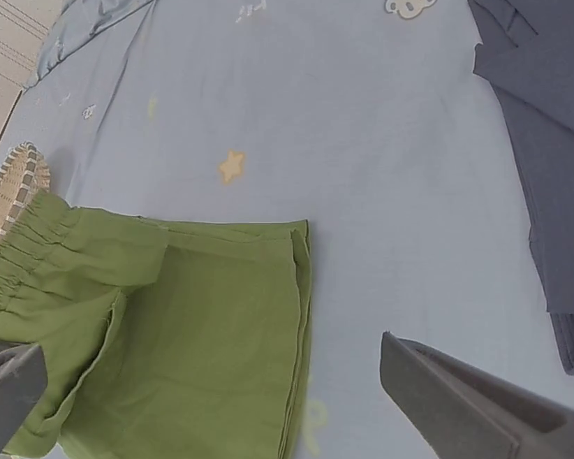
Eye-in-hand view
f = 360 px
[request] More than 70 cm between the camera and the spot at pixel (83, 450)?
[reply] No.
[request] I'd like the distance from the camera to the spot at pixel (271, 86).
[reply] 36.4 cm from the camera.
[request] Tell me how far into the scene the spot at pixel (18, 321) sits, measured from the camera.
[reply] 18.2 cm or so.
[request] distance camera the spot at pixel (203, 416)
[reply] I'd say 27.5 cm.
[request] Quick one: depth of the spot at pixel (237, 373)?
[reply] Somewhere near 27.0 cm.
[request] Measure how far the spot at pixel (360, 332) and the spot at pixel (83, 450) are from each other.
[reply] I'd say 27.9 cm.
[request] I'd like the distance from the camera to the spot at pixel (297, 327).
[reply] 26.4 cm from the camera.
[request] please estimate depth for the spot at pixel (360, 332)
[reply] 24.6 cm, roughly.
